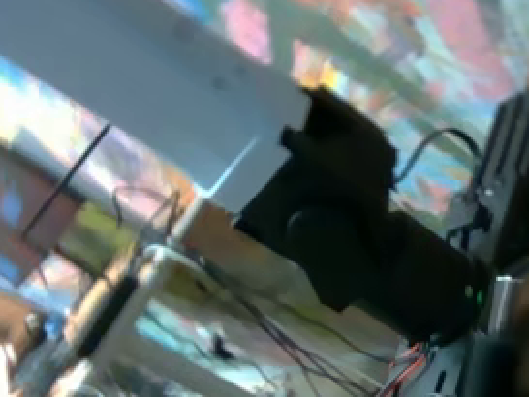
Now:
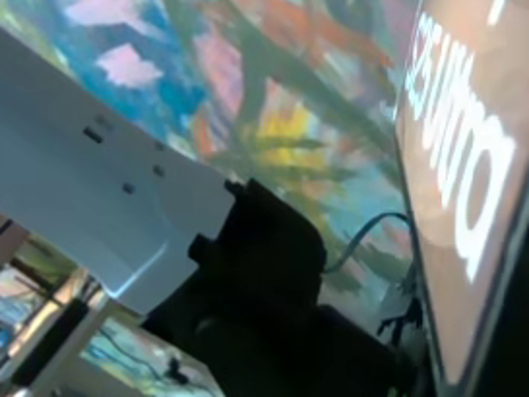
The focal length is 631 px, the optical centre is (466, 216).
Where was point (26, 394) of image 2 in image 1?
[87, 365]
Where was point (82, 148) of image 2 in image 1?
[170, 45]
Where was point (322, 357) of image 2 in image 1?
[399, 254]
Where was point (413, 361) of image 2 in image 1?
[485, 262]
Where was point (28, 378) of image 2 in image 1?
[87, 349]
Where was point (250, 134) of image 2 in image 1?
hidden
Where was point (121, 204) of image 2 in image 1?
[212, 97]
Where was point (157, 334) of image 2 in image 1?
[247, 228]
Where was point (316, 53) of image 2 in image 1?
[342, 8]
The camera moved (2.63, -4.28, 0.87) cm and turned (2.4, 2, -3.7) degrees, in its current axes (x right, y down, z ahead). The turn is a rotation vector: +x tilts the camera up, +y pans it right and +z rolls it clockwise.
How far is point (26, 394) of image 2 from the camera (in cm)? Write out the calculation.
In image 1: (87, 365)
Lens distortion: too large to triangulate
Depth ≈ 120.5 cm
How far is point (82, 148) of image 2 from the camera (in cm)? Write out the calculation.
In image 1: (170, 45)
Lens distortion: small
With the camera's turn undone = (170, 45) rotated by (-2.4, -2, 3.7) degrees = (157, 51)
Disparity in y = 51 − 148 = -97 px
Pixels from centre = 51 − 216 = -165 px
Depth = (focal length × move down − pixels from centre × move ahead) / disparity = (631 × (-4.28) − (-165) × 0.87) / (-97) = (-2700.68 − (-143.55)) / (-97) = -2557.13 / (-97) = 26.4 cm
